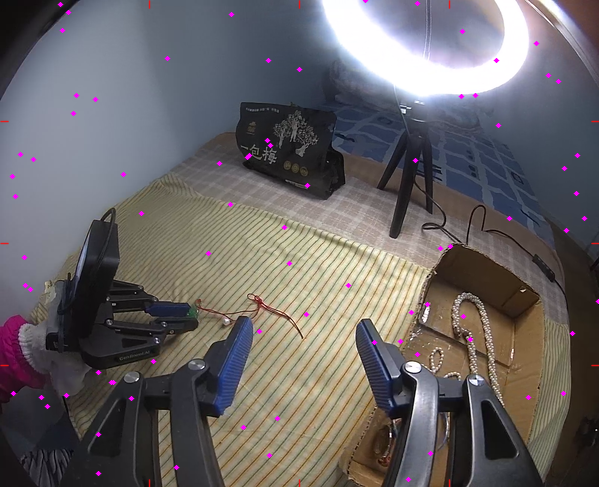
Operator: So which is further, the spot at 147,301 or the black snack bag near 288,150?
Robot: The black snack bag near 288,150
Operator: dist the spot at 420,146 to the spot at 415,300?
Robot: 20.9 cm
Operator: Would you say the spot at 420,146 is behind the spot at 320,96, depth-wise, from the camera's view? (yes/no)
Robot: No
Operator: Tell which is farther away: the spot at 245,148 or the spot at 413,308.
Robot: The spot at 245,148
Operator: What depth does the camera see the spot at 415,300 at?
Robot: 25.4 cm
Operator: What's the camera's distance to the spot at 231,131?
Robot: 61.9 cm
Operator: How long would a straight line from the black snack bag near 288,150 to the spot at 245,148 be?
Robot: 11.9 cm
